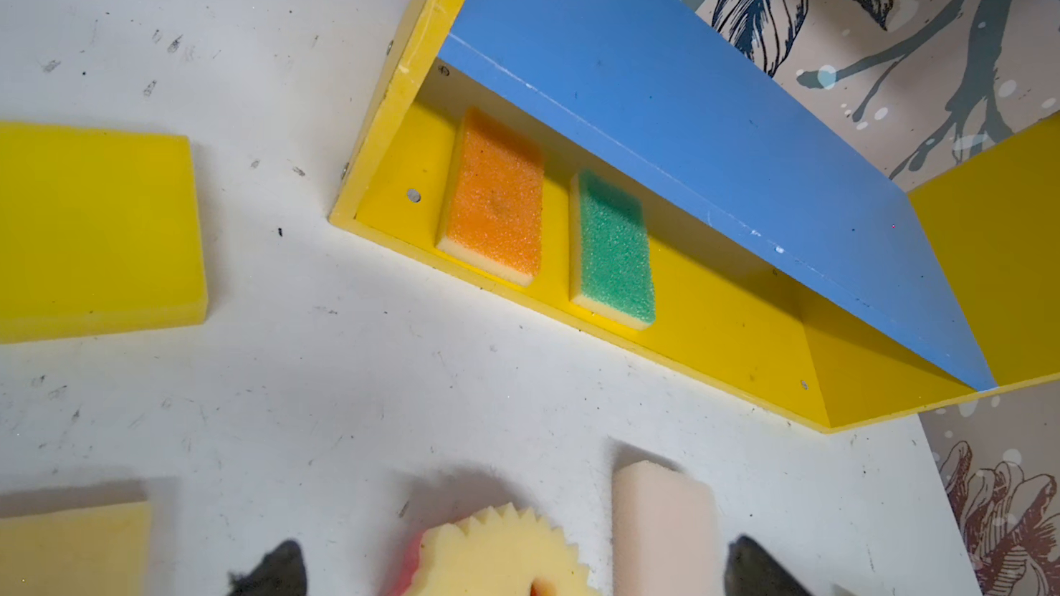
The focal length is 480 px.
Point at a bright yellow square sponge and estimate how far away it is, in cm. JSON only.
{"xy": [89, 196], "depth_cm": 20.6}
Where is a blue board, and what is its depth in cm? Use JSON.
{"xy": [571, 32], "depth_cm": 24.9}
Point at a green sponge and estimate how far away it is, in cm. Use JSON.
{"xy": [610, 244], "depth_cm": 37.9}
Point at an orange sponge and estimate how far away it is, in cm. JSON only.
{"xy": [490, 214], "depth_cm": 32.3}
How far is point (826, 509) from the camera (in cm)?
44.3
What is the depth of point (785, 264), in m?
0.286
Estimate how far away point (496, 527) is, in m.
0.229
